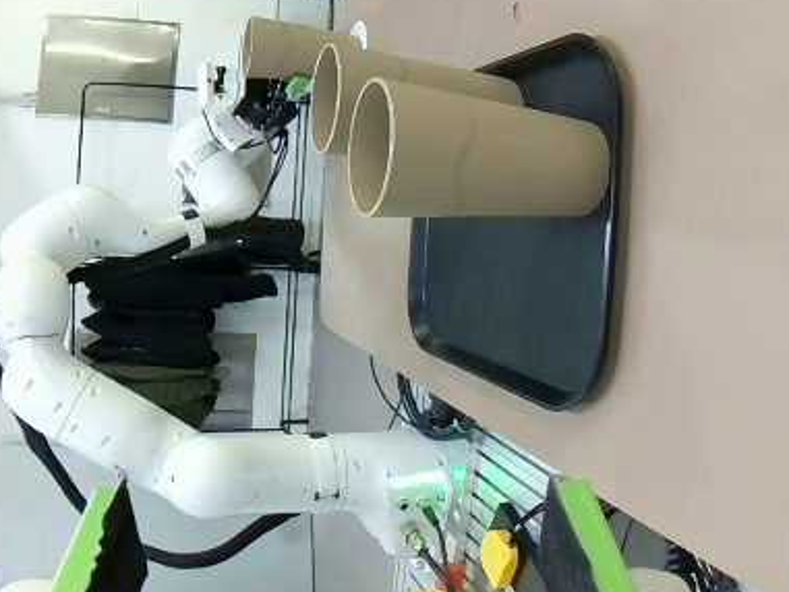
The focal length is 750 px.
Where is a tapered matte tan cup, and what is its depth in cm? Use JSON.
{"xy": [433, 152], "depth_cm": 42.0}
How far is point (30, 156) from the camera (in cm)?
394.2
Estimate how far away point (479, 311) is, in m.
0.650
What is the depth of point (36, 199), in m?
3.995
